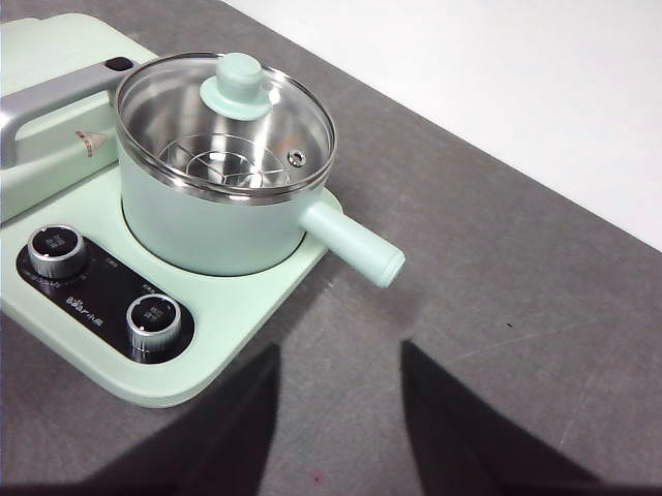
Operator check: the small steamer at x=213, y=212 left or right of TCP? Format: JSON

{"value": "left"}

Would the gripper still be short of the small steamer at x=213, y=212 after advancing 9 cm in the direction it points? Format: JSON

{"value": true}

